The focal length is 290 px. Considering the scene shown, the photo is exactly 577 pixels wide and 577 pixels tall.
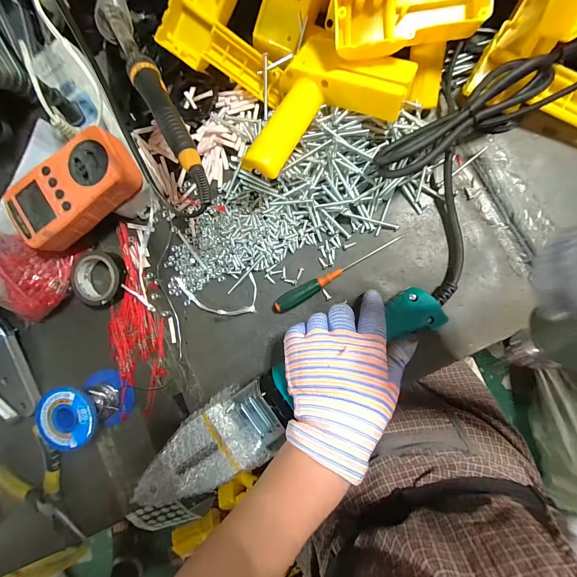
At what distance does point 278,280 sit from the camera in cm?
31.3

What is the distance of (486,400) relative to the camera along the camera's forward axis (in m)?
0.41

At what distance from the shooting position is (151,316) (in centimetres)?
33.5

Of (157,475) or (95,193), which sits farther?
(157,475)

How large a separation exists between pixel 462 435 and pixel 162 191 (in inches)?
17.67

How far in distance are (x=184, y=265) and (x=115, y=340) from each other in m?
0.12

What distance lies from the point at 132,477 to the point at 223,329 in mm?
210

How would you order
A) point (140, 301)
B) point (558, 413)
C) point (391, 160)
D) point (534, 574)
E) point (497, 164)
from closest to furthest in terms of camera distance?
point (534, 574) < point (391, 160) < point (497, 164) < point (140, 301) < point (558, 413)

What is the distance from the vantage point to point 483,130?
0.29 m

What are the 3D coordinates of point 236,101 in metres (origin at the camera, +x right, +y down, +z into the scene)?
(-0.056, -0.202, 0.316)

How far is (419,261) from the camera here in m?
0.29

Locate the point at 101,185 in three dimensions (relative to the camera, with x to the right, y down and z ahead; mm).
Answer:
(-175, -96, 273)

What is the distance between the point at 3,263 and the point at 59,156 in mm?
122

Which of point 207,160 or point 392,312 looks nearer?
point 392,312

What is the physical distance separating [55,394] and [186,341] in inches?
5.00

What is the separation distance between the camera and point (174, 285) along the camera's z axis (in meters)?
0.33

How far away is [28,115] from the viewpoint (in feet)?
1.17

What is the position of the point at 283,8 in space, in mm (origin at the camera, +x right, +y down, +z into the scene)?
(-5, -264, 276)

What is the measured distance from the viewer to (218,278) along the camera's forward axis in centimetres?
32.3

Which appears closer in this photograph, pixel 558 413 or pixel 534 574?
pixel 534 574

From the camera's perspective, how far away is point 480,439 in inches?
13.85

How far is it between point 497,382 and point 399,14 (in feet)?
3.76

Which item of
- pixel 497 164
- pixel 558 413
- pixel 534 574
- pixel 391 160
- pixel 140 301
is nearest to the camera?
pixel 534 574
